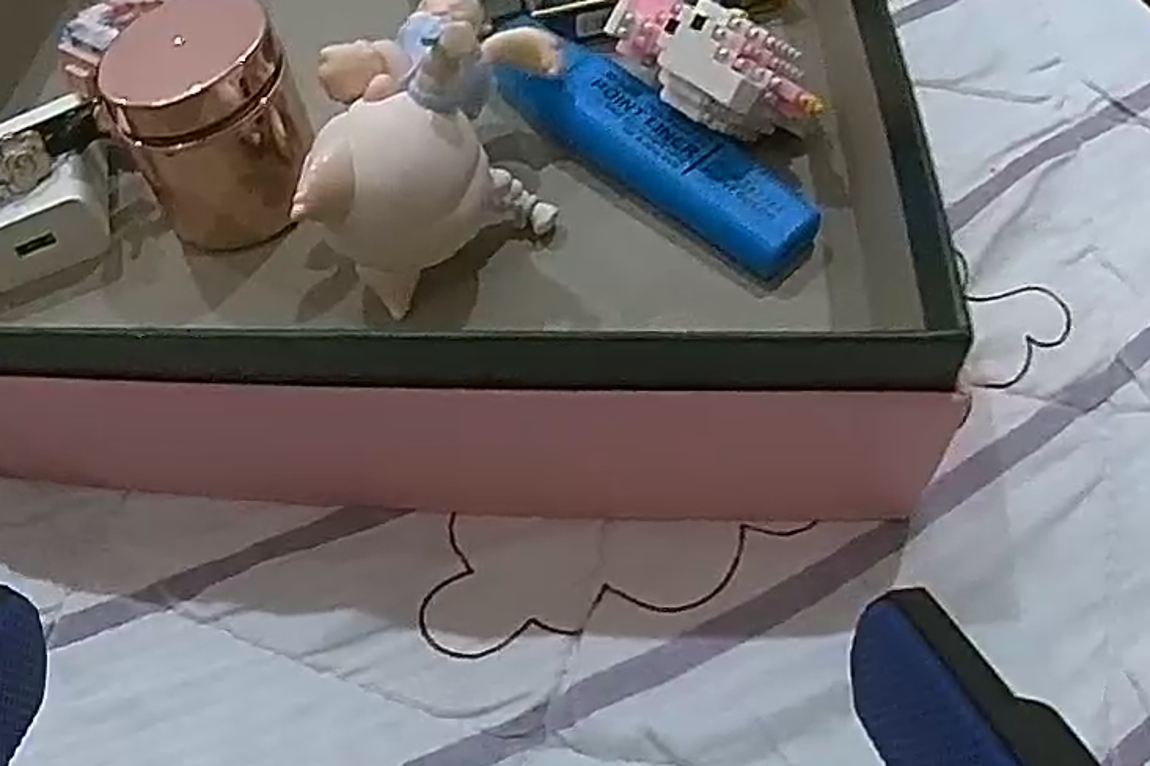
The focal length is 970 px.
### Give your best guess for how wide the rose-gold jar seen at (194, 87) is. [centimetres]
Approx. 4.2 cm

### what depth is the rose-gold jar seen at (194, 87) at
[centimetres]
Approx. 21.2 cm

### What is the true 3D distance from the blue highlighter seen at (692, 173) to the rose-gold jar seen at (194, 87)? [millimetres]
Approx. 118 mm

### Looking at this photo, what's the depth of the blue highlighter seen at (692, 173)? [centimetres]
Approx. 22.2 cm

